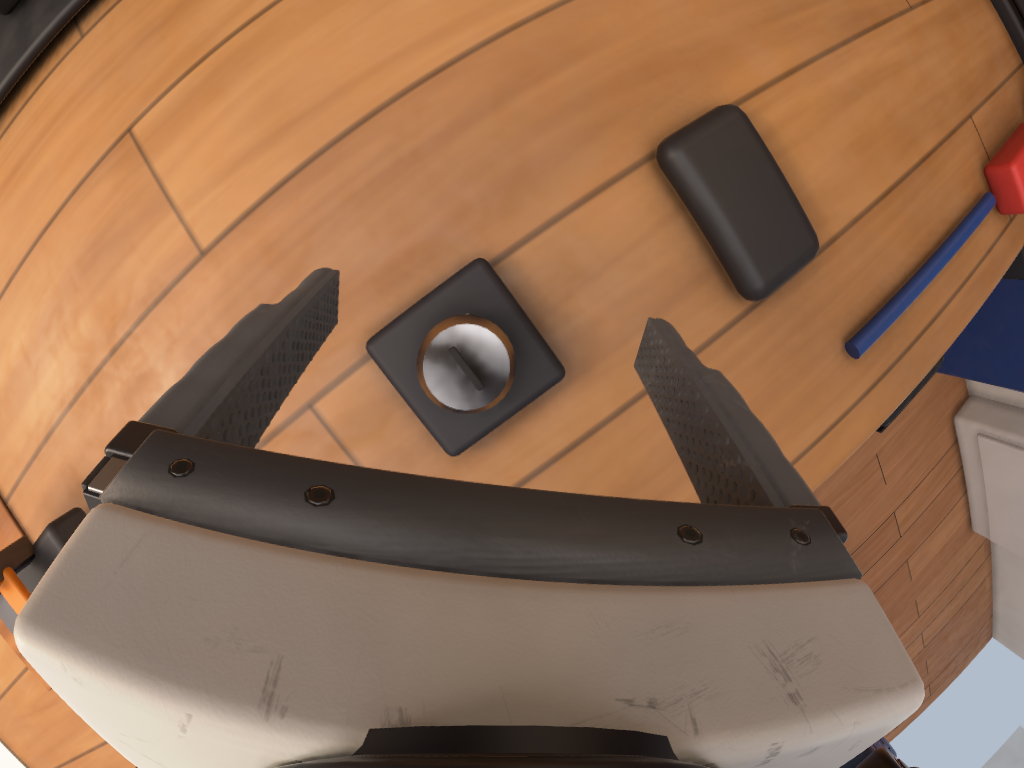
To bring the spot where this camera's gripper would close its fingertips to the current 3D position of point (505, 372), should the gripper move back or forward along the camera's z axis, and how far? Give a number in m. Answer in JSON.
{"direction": "forward", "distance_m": 0.050}

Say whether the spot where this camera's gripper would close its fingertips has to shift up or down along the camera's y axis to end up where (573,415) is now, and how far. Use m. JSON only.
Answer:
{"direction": "down", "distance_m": 0.047}

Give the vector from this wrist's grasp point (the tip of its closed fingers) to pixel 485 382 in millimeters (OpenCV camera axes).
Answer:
(-5, 26, 50)

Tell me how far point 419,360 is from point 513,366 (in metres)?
0.048

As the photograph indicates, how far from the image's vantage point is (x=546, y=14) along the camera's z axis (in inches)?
10.46

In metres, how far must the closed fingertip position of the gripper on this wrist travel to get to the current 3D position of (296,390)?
0.155

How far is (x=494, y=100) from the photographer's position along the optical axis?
27.4cm

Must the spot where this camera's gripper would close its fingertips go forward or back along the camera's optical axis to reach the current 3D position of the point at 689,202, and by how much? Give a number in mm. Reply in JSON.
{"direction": "forward", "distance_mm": 72}

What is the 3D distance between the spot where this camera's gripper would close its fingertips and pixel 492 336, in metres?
0.047

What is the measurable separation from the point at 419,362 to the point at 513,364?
0.048 metres

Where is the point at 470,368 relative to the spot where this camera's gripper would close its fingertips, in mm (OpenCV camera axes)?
(-12, 19, 43)

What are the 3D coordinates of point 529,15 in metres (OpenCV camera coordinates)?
(0.011, -0.236, 0.265)

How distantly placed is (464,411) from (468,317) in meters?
0.048

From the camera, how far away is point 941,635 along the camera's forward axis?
1453 mm

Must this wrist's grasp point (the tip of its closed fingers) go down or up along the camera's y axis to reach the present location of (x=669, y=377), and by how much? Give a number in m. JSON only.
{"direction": "down", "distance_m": 0.025}

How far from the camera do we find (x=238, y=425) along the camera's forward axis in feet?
0.374

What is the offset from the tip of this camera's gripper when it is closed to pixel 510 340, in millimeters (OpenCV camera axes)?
(7, 3, 76)

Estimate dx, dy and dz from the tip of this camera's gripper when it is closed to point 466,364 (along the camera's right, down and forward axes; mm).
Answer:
(-14, 18, 43)

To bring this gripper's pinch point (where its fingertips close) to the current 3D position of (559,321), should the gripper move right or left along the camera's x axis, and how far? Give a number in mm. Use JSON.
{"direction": "right", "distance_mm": 37}

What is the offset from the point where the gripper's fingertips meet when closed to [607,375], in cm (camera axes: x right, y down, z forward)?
(6.7, 2.2, 10.3)
